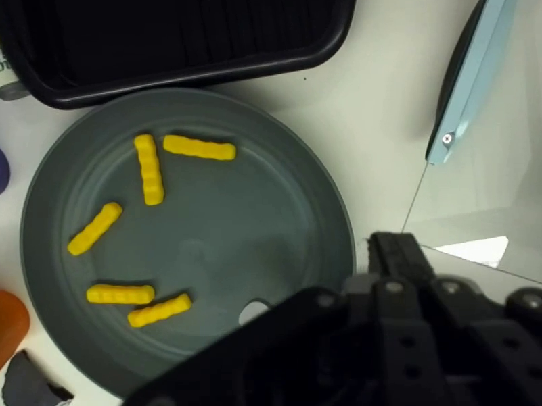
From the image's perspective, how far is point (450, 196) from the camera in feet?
1.208

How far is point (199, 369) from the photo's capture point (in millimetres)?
97

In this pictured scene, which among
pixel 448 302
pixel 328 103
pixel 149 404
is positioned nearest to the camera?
pixel 149 404

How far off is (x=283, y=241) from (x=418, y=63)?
16.6cm

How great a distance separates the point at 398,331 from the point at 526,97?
1.009ft

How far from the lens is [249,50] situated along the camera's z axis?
0.363m

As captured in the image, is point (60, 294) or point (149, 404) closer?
point (149, 404)

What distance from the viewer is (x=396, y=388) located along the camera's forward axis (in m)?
0.083

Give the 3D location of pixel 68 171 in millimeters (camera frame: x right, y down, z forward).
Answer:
(-152, -24, 382)

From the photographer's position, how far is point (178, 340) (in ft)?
1.368

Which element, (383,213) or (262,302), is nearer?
(262,302)

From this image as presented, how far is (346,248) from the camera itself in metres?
0.355

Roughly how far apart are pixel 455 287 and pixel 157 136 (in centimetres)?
29.8

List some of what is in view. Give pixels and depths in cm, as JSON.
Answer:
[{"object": "grey plate", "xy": [216, 228], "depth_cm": 39.3}]

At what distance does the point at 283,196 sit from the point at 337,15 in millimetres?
135

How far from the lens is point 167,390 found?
3.63 inches

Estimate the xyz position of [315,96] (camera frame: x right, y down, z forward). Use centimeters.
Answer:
(3.3, -7.9, 36.6)

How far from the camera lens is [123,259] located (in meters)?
0.409
